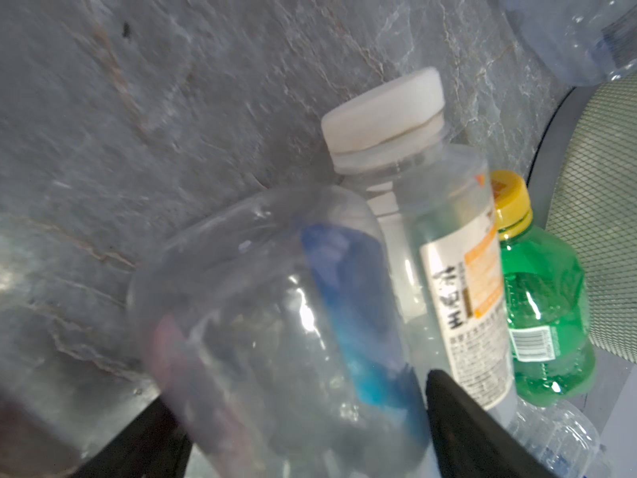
To get closer to the yellow cap near [510, 188], which way should the gripper slide sideways in the camera's view, left or right?
A) right B) left
Answer: A) right
To move the yellow cap near [510, 188] away from the middle of the image, do I slide it left or right?
A) right B) left
Answer: A) right
